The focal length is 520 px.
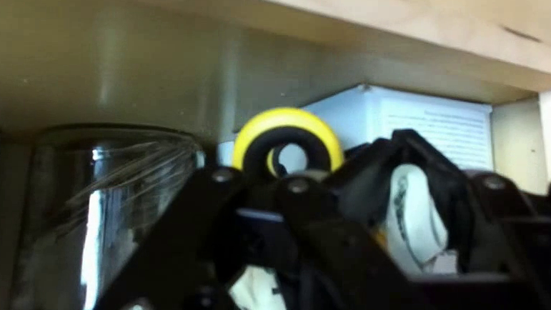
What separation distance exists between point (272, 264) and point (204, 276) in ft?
0.098

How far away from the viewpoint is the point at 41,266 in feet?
0.925

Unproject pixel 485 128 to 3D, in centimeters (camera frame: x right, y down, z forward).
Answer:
(9.5, -1.2, 23.4)

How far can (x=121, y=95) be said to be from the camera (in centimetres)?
22.1

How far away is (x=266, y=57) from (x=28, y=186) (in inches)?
7.33

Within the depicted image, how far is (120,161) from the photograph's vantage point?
285 mm

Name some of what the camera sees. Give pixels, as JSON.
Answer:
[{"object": "white box", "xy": [434, 123]}, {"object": "glass jar", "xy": [106, 229]}]

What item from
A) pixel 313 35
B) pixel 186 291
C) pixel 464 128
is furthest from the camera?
pixel 464 128

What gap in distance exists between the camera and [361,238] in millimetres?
98

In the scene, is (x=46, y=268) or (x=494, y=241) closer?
(x=494, y=241)

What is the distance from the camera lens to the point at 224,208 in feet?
0.375

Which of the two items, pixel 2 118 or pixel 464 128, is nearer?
pixel 464 128

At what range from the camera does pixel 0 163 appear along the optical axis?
314 mm

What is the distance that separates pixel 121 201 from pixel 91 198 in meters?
0.015

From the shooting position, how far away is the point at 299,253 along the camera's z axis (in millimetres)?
112

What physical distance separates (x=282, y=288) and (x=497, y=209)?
0.170ft

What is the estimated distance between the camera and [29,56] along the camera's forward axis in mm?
170

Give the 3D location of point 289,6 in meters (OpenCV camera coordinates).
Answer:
(0.003, -0.036, 0.124)
